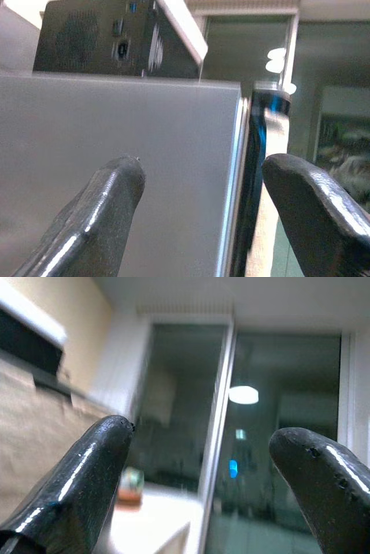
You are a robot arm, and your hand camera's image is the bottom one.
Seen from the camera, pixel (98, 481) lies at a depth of 0.07 m.
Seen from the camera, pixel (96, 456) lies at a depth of 0.07 m.
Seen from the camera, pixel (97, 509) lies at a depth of 0.07 m.
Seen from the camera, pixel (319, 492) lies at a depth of 0.07 m.
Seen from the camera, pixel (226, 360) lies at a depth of 1.19 m.
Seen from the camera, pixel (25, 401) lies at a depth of 0.28 m.
